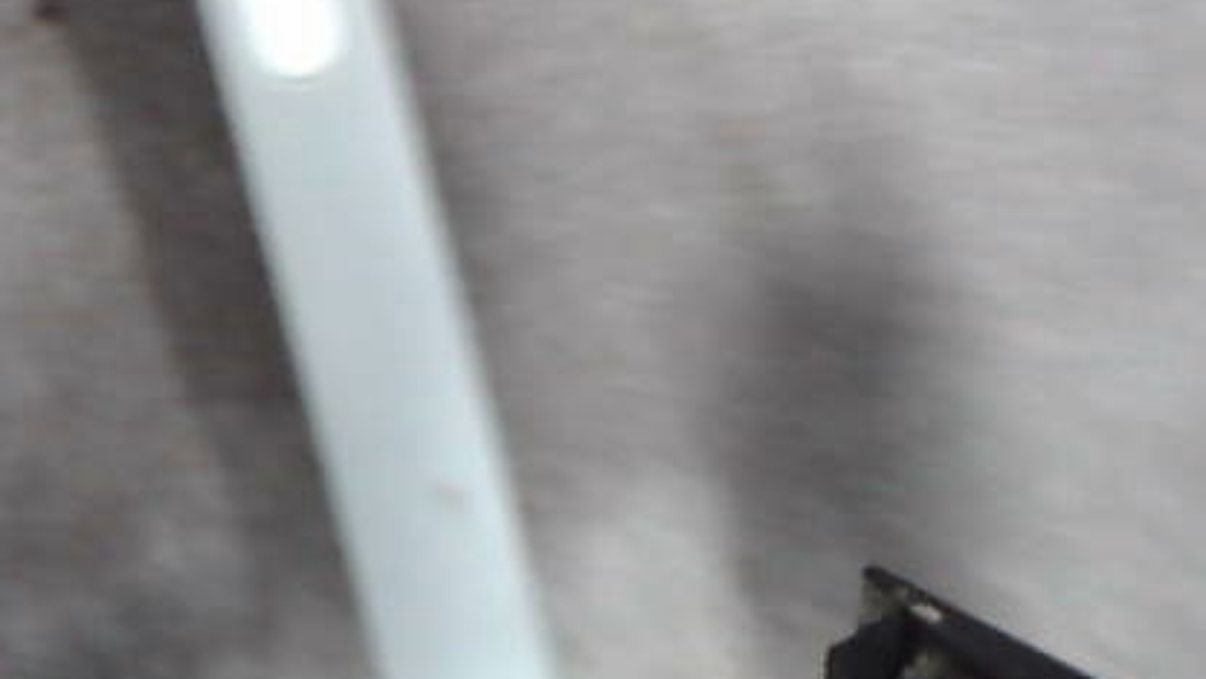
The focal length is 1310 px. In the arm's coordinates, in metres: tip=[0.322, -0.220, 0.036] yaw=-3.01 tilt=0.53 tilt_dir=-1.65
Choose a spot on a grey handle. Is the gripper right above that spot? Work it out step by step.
Grey handle: at (381, 384)
Where the gripper would land: (394, 611)
Offset right in the picture ≈ -0.001 m
Offset up in the picture ≈ 0.027 m
Picture right, in the arm's axes = (cos(yaw), sin(yaw)) = (cos(-3.01), sin(-3.01)) = (-0.991, -0.131)
Picture up, in the arm's axes = (-sin(yaw), cos(yaw)) = (0.131, -0.991)
Move = offset right × picture right + offset up × picture up = -0.001 × (-0.991, -0.131) + 0.027 × (0.131, -0.991) = (0.005, -0.027) m
Goal = tip + move = (0.322, -0.220) + (0.005, -0.027) = (0.327, -0.247) m
Distance to move = √(0.005² + (-0.027)²) = 0.027 m
Lined up (within 0.02 m)? 0.027 ≥ 0.02, so no
